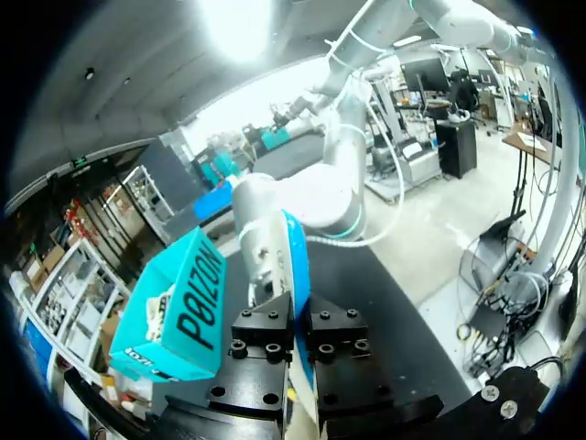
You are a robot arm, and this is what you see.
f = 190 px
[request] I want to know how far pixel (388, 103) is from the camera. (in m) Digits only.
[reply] 1.460
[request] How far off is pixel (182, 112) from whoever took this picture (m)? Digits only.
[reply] 3.486
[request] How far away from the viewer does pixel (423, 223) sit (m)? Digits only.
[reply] 1.271
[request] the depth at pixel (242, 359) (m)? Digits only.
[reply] 0.060
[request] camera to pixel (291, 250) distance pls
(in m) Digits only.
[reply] 0.109
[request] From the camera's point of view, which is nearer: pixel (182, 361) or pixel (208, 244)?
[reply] pixel (182, 361)
